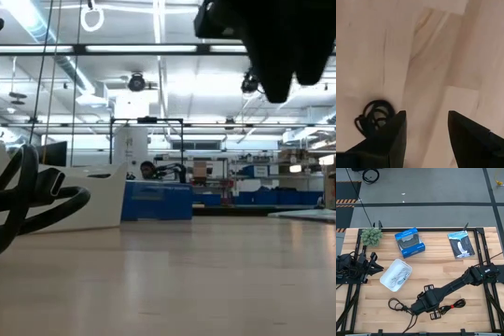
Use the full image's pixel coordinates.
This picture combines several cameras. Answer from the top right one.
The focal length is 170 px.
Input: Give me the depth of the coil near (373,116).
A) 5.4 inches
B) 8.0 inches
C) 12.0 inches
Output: B) 8.0 inches
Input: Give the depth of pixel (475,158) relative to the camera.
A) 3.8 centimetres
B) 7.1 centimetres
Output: B) 7.1 centimetres
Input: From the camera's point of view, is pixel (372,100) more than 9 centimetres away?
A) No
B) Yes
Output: B) Yes
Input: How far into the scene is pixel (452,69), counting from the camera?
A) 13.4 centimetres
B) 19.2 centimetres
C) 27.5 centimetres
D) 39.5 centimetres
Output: B) 19.2 centimetres
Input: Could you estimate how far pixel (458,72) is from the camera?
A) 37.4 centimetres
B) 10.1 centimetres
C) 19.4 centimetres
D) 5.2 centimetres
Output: C) 19.4 centimetres
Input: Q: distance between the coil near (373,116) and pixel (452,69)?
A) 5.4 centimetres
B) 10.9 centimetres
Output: B) 10.9 centimetres
